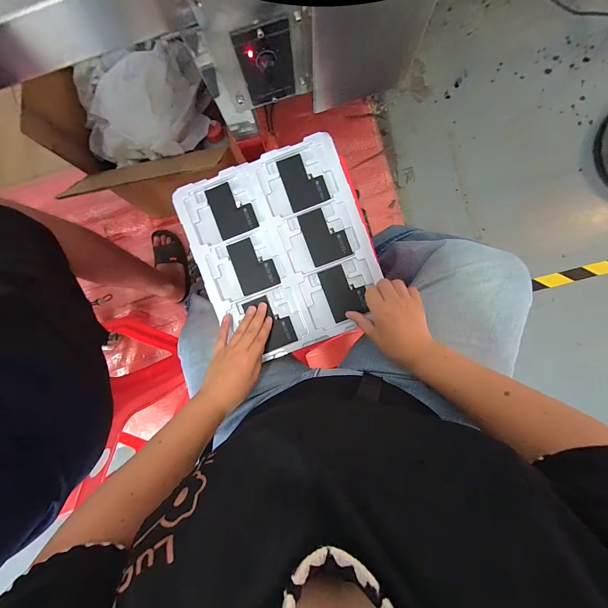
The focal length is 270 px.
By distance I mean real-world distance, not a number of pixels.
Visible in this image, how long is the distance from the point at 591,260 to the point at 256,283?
1183 millimetres

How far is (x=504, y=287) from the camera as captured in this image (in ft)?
1.308

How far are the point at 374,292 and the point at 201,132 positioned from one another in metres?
0.629

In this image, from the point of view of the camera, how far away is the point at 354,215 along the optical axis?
44.4 cm

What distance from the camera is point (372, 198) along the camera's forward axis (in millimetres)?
925

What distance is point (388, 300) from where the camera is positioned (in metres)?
0.367

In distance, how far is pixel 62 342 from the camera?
0.426m

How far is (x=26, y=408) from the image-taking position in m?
0.367

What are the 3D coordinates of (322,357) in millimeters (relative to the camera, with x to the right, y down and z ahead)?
(63, 182, 931)

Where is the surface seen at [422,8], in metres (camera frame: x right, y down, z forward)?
(0.392, -0.981, 0.902)

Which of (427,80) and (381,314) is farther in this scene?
(427,80)

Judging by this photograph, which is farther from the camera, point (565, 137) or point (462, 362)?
point (565, 137)

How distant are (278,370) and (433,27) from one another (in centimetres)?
123.1

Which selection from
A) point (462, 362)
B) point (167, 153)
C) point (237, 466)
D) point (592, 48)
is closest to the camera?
point (237, 466)

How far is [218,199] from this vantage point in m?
0.457

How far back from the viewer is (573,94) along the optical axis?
91.3 cm

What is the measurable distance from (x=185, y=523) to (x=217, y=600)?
0.044 meters

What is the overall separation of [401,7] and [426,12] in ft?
0.280

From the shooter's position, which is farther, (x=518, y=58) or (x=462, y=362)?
(x=518, y=58)

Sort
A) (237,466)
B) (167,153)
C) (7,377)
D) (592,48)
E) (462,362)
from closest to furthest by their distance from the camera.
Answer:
(237,466), (462,362), (7,377), (167,153), (592,48)

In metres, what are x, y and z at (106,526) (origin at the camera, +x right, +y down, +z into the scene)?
(-0.179, 0.201, 0.246)

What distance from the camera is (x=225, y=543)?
152mm

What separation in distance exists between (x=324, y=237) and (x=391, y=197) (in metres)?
0.608
